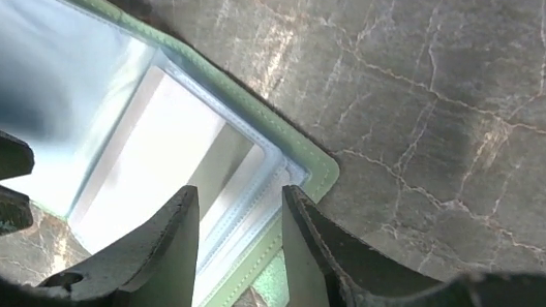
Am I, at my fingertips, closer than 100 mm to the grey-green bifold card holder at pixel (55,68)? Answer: yes
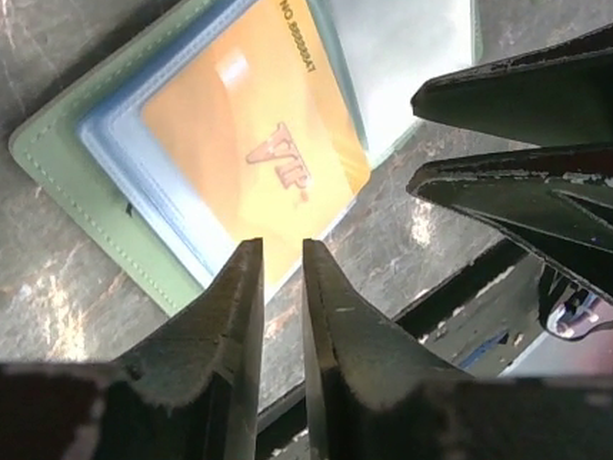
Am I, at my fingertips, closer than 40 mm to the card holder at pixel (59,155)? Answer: no
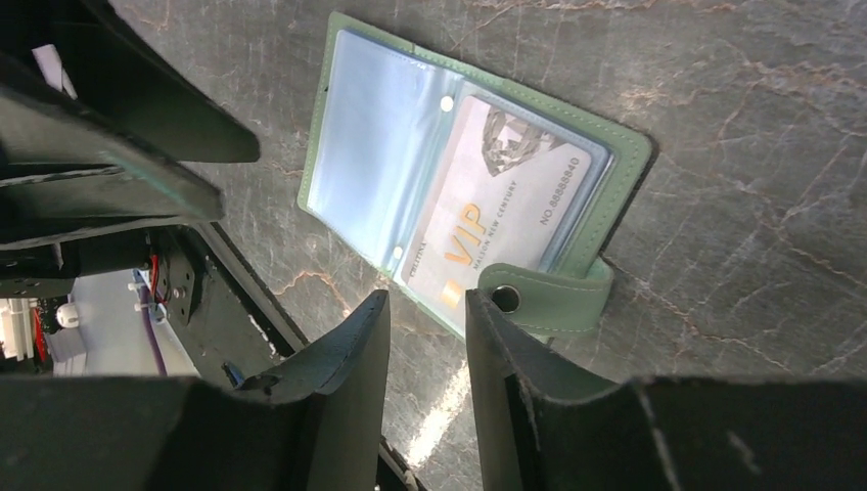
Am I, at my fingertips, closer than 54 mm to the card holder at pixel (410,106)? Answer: no
